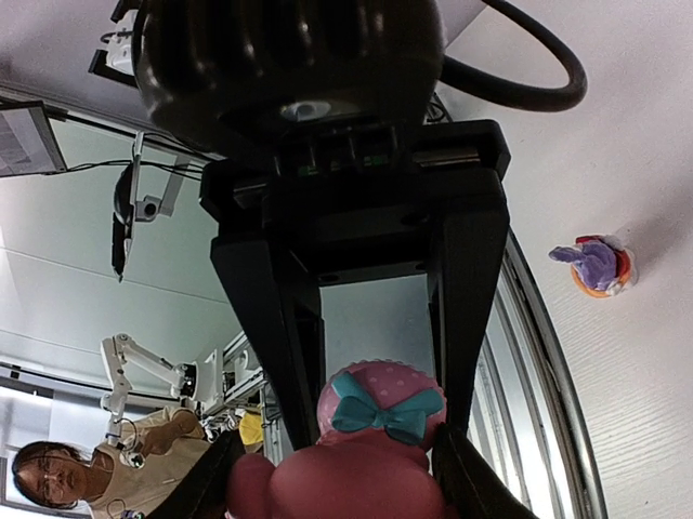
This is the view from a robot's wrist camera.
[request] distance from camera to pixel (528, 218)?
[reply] Maybe 34.6 cm.
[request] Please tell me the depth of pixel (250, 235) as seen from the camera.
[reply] 10.4 cm from the camera.
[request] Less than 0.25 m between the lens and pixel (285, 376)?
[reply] yes
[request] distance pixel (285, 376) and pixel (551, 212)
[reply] That's roughly 32.4 cm.
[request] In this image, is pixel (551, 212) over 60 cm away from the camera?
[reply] no
